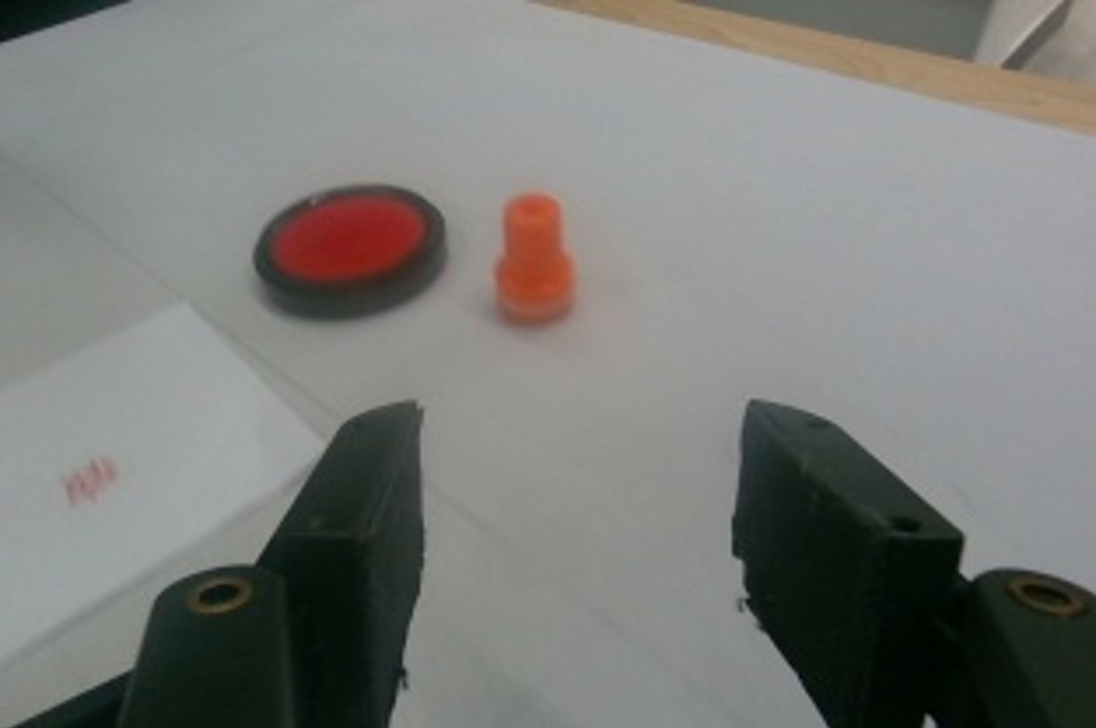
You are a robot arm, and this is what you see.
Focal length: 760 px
How far should the jaws open to grab the orange stamp? Roughly is fine. Write numbers in words.

twenty-four millimetres

Please tell me how long the orange stamp is. Roughly is fine. Write numbers in words.

forty-two millimetres

